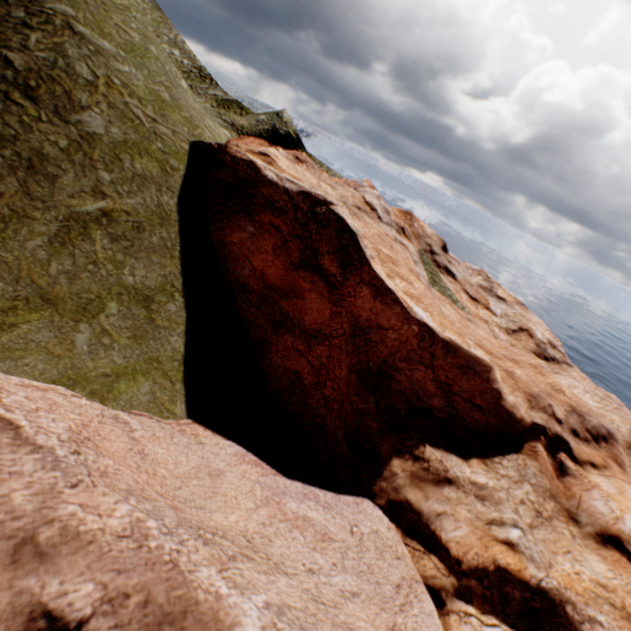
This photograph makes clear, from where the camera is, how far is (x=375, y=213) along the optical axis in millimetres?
30373

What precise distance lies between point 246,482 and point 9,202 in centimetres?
1431

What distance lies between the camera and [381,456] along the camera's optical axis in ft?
62.3

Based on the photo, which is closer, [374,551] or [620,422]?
[374,551]

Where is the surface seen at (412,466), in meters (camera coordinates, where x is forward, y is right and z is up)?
(19.18, 4.65, -7.26)

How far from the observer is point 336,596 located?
39.1 feet

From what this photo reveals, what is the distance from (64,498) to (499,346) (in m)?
28.5

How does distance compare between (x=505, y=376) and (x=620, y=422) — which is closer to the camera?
(x=505, y=376)

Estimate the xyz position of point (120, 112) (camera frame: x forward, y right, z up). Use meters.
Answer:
(19.36, -9.85, 10.28)

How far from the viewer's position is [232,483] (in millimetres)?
14542

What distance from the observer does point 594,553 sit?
20593 mm

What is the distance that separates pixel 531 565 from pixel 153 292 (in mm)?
20410

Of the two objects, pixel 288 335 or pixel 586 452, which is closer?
pixel 288 335

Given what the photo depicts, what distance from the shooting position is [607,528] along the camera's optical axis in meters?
21.5

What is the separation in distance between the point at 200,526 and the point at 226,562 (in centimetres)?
165

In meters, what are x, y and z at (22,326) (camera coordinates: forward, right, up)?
(13.75, -10.51, -0.39)

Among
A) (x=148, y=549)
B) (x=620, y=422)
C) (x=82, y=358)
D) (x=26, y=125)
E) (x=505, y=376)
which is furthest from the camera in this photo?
(x=620, y=422)

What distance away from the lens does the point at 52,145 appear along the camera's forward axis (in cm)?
1663

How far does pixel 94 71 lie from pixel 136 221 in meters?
8.00

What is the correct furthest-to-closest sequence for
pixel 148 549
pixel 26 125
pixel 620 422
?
pixel 620 422 > pixel 26 125 > pixel 148 549

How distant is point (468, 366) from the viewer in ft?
70.2

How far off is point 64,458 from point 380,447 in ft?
43.9

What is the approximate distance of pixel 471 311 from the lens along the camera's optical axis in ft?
115
